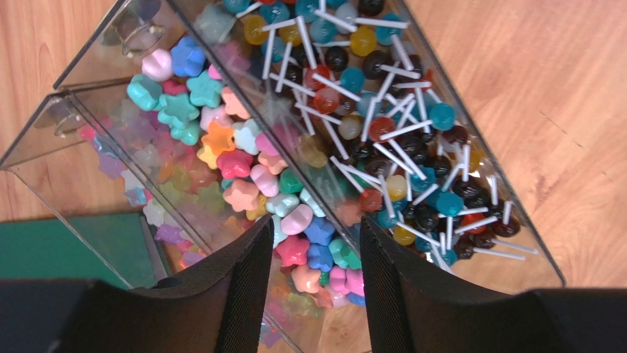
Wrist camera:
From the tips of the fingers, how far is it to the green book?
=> about 30.1 cm
